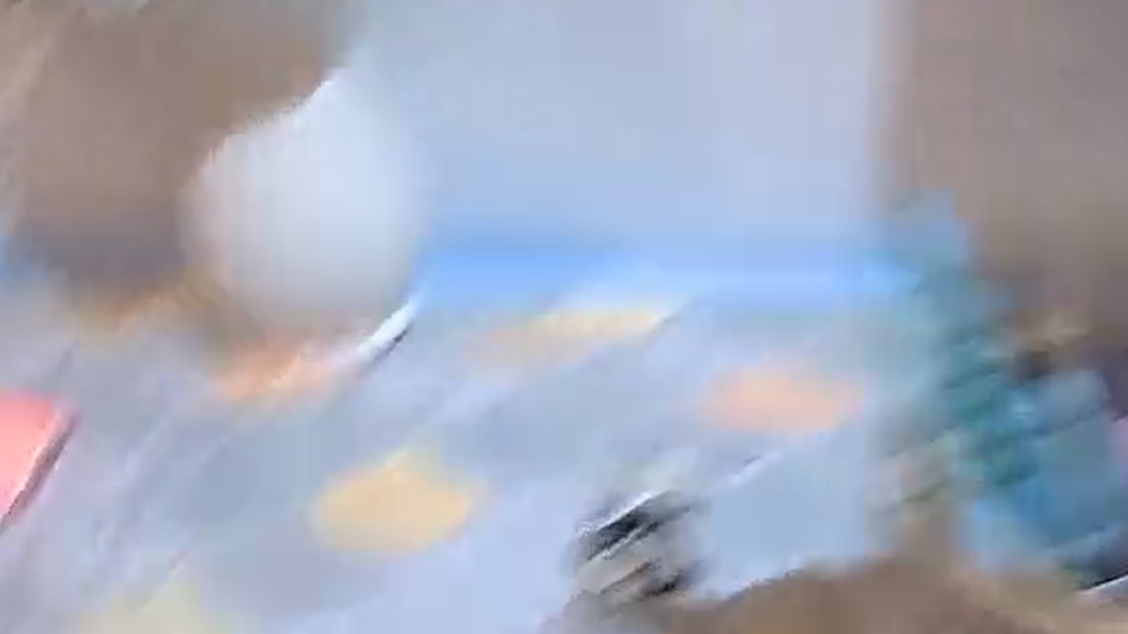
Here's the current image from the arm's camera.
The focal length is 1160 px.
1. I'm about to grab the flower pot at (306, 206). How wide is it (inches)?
3.6 in
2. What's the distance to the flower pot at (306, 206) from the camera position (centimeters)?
41.0 cm
